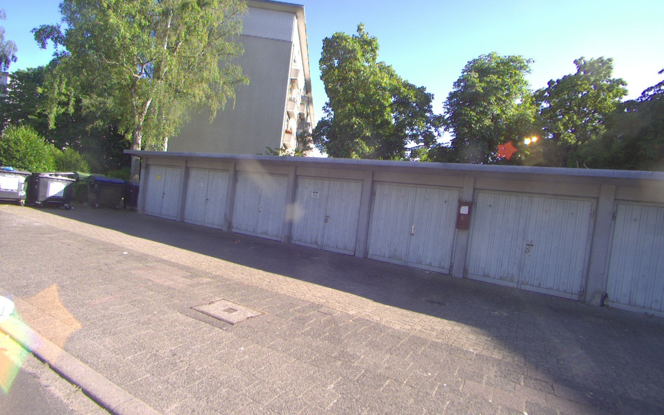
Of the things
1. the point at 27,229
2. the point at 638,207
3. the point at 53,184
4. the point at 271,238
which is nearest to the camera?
the point at 638,207

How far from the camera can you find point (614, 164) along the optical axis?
15.5 metres

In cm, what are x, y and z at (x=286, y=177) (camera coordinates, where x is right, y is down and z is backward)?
(-163, -132, -1190)

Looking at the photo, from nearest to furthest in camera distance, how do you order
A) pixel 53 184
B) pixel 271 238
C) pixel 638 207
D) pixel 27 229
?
pixel 638 207
pixel 27 229
pixel 271 238
pixel 53 184

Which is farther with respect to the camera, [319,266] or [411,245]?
[411,245]

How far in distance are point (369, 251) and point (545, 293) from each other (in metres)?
4.55

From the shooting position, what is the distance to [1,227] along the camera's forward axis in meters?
8.47

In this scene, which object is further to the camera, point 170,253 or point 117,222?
point 117,222

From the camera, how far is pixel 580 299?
7.66 m

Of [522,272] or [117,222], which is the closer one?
[522,272]

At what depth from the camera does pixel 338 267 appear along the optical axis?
8.70 meters

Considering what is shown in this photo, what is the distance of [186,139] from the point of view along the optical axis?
27.4 m

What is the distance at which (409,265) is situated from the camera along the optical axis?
960cm

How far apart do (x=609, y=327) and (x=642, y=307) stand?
1888mm

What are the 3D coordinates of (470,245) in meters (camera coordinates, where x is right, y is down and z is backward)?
(3.56, 0.71, -8.89)

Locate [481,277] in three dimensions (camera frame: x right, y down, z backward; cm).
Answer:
(376, 148, -868)

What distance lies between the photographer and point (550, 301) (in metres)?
7.48

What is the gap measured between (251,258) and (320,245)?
3063 millimetres

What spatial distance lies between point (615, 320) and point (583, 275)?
54.7 inches

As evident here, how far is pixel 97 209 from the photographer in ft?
50.8

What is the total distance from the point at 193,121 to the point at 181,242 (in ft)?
68.7

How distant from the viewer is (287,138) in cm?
2912

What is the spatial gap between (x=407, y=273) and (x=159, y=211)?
1184 cm
